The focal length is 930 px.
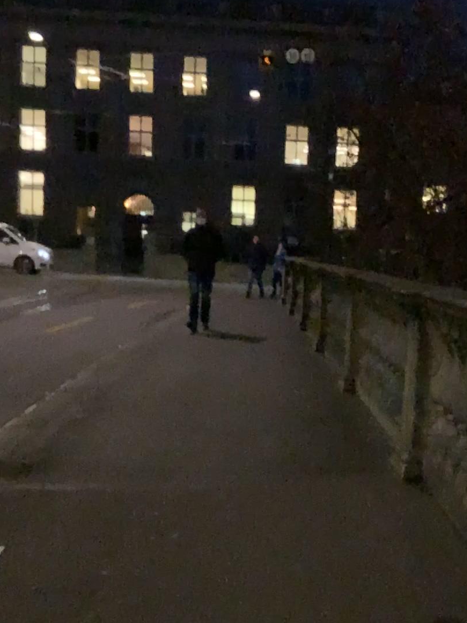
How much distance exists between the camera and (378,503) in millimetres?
4535

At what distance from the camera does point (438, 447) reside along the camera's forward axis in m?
4.72

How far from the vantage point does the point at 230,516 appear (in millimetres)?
4358

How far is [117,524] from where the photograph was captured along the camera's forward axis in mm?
4238

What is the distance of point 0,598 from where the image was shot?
133 inches

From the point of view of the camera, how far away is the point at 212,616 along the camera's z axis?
10.5 feet

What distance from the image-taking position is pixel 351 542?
397cm

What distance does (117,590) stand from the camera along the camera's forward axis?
3.46 m
